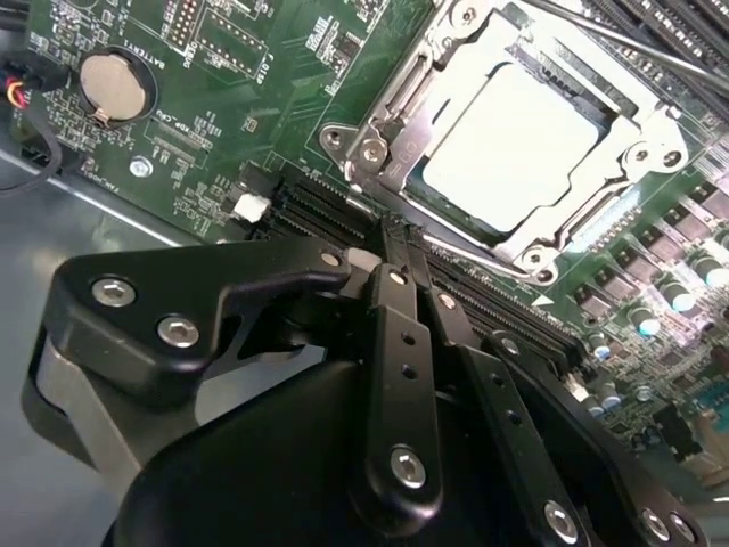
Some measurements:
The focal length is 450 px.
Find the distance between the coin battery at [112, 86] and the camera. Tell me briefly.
About 138 mm from the camera.
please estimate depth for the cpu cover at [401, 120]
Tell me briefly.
137 mm.
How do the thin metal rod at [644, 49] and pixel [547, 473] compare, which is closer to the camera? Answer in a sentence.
The closer one is pixel [547, 473].
